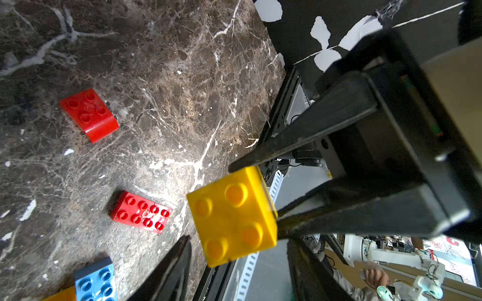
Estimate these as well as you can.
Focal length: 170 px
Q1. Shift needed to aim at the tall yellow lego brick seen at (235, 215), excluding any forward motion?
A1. left 0.1 cm, up 3.3 cm

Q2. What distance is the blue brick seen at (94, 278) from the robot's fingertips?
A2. roughly 18.9 cm

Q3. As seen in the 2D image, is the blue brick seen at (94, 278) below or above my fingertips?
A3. below

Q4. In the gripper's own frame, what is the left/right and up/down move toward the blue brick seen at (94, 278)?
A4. left 15.0 cm, down 10.9 cm

